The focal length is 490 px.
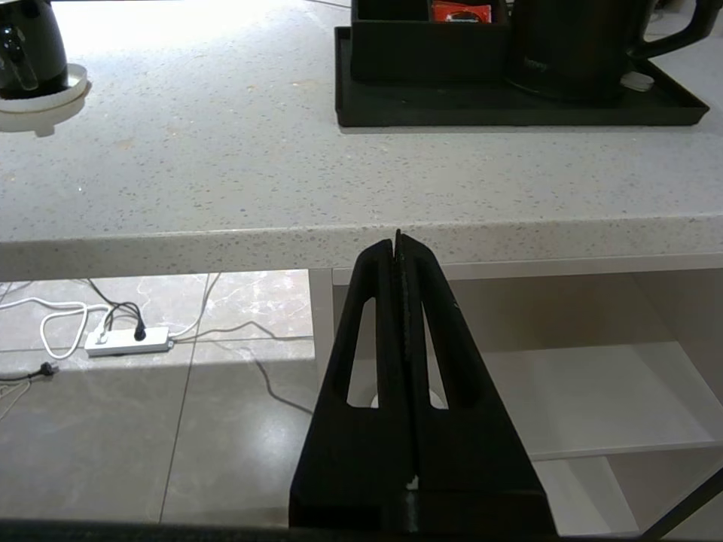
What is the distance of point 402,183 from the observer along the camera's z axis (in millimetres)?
383

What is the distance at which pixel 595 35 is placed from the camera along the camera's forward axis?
45.2cm

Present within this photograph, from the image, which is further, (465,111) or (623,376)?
(623,376)

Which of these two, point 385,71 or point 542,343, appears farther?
point 542,343

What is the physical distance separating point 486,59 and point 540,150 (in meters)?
0.140

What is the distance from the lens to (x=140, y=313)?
1390mm

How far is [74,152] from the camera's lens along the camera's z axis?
41.6 centimetres

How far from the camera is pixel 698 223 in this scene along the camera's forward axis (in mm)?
364

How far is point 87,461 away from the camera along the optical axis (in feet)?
3.586

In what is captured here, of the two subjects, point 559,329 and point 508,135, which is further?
point 559,329

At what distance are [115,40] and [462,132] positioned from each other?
1.583ft

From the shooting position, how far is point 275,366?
1280 mm

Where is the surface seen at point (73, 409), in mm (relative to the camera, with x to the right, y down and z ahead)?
(-712, 342, 1180)

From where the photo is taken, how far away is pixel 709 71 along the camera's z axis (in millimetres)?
569

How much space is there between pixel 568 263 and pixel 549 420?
1.177ft

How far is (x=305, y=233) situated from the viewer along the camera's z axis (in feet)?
1.100

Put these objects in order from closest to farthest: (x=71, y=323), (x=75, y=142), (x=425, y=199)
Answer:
(x=425, y=199) → (x=75, y=142) → (x=71, y=323)

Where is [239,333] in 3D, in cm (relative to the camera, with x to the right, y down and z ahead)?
(-34.3, 17.2, 135.1)

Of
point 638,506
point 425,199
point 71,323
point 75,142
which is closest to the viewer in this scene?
point 425,199

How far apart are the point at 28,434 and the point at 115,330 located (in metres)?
0.322

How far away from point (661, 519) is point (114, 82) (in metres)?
1.095

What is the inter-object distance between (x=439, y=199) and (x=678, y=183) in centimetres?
19.8

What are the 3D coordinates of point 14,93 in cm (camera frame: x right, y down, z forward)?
(-33.4, -17.1, 45.9)
